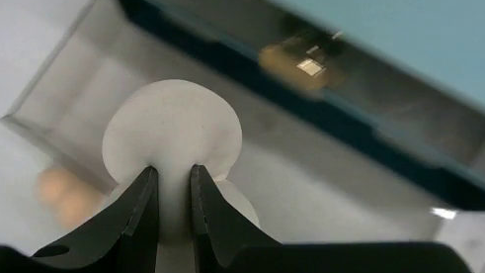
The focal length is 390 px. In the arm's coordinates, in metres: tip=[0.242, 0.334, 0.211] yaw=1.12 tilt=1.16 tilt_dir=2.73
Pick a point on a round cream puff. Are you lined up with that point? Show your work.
Round cream puff: at (167, 127)
Spot straight below the gripper: (175, 175)
Gap right in the image ≈ -0.002 m
Gap up in the image ≈ 0.017 m
Image right, in the arm's axes = (cos(yaw), sin(yaw)) = (cos(1.12), sin(1.12)) = (0.436, 0.900)
Image up, in the arm's axes = (-sin(yaw), cos(yaw)) = (-0.900, 0.436)
Move = gap right × image right + gap up × image up = -0.002 × (0.436, 0.900) + 0.017 × (-0.900, 0.436) = (-0.016, 0.006) m
Target = tip + move = (0.242, 0.334) + (-0.016, 0.006) = (0.226, 0.340) m
Length of the move = √((-0.016)² + 0.006²) = 0.017 m
Lined up (within 0.02 m)? 0.017 < 0.02, so yes
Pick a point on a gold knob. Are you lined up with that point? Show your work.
Gold knob: at (295, 56)
Spot straight below the gripper: (175, 175)
Gap right in the image ≈ 0.060 m
Gap up in the image ≈ 0.072 m
Image right, in the arm's axes = (cos(yaw), sin(yaw)) = (cos(1.12), sin(1.12)) = (0.436, 0.900)
Image up, in the arm's axes = (-sin(yaw), cos(yaw)) = (-0.900, 0.436)
Move = gap right × image right + gap up × image up = 0.060 × (0.436, 0.900) + 0.072 × (-0.900, 0.436) = (-0.039, 0.085) m
Target = tip + move = (0.242, 0.334) + (-0.039, 0.085) = (0.203, 0.419) m
Length of the move = √((-0.039)² + 0.085²) = 0.094 m
Lined up (within 0.02 m)? 0.094 ≥ 0.02, so no
